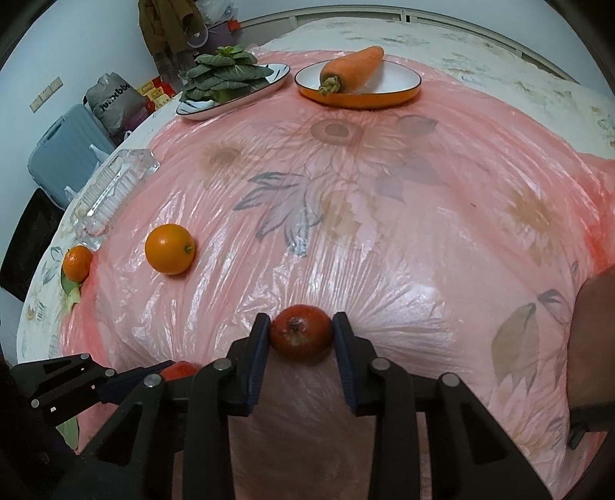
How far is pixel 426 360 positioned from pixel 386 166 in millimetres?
136

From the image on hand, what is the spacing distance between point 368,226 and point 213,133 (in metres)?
0.206

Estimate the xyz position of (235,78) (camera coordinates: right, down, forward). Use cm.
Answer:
(-8.5, -23.3, 23.4)

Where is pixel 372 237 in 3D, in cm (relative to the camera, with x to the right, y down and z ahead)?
(4.2, -1.2, 13.6)

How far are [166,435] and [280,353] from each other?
0.211ft

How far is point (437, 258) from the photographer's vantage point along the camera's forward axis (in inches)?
4.79

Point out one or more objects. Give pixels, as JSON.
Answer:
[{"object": "suitcase", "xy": [63, 146]}]

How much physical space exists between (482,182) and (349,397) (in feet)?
0.600

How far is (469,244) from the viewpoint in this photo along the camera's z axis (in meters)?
0.121

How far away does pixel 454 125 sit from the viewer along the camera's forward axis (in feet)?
0.590

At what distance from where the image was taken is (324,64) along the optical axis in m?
0.276

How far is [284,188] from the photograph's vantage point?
0.168 meters

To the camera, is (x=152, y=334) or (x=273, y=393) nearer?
(x=273, y=393)

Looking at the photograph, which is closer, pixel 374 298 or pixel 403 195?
pixel 374 298

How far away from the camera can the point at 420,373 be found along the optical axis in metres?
0.097

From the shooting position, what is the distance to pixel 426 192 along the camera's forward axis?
0.474 feet

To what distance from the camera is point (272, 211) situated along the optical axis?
160mm

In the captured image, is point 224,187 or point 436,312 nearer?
point 436,312
